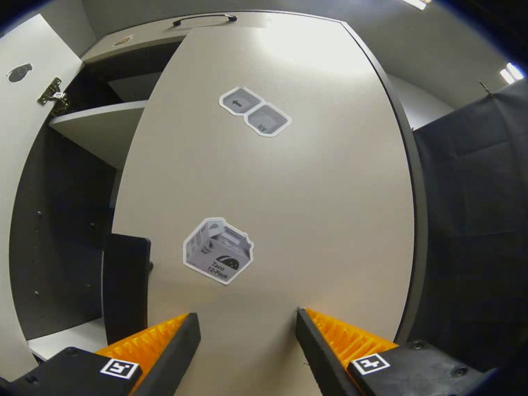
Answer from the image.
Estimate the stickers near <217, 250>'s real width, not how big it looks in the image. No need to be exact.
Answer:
4 cm
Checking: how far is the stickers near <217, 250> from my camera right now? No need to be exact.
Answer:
14 cm
